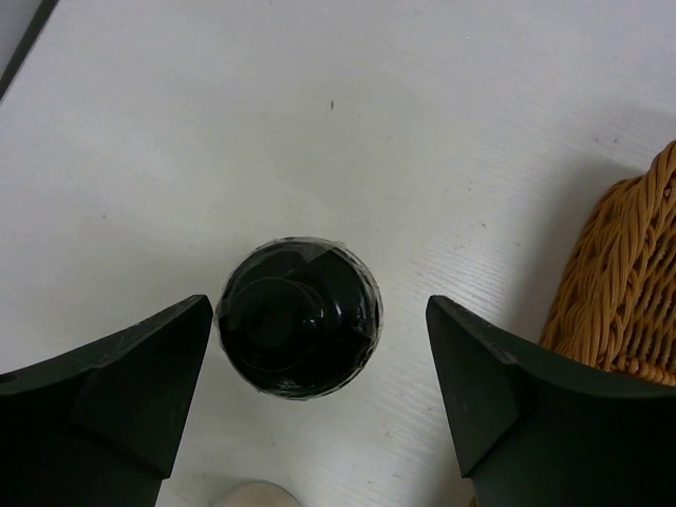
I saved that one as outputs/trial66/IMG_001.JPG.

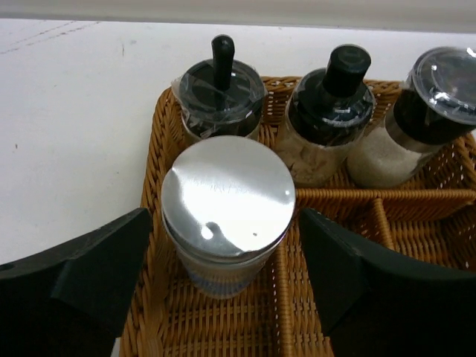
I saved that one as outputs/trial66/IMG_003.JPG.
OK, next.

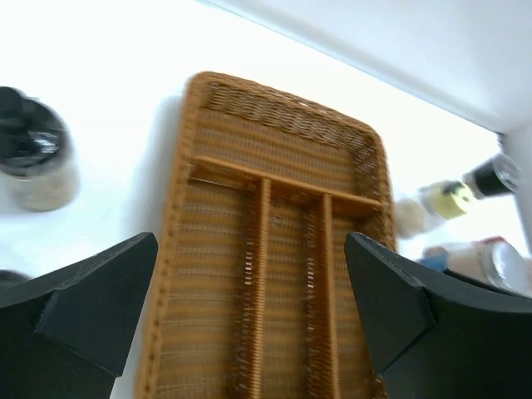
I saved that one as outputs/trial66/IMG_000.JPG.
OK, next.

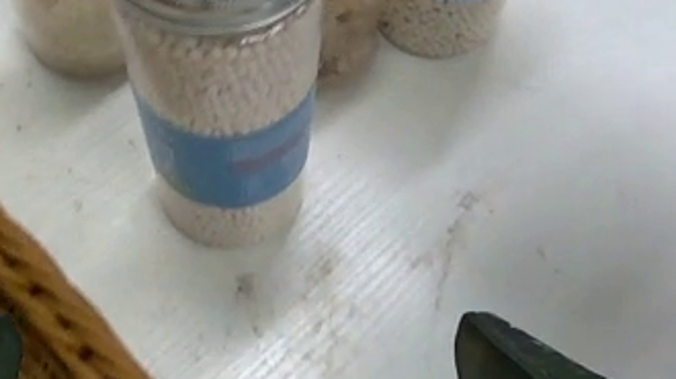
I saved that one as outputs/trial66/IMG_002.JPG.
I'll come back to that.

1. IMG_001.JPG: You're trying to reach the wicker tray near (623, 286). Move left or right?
The answer is right.
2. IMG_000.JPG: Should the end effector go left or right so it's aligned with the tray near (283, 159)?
Right, judging by the image.
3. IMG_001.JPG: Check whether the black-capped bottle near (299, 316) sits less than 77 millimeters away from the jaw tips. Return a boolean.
true
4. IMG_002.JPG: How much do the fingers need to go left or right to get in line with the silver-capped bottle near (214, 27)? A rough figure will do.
That's 6 millimeters to the left.
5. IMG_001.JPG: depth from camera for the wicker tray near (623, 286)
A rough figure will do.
Close to 183 millimeters.
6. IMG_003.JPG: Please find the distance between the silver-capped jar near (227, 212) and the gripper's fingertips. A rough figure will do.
approx 31 millimeters
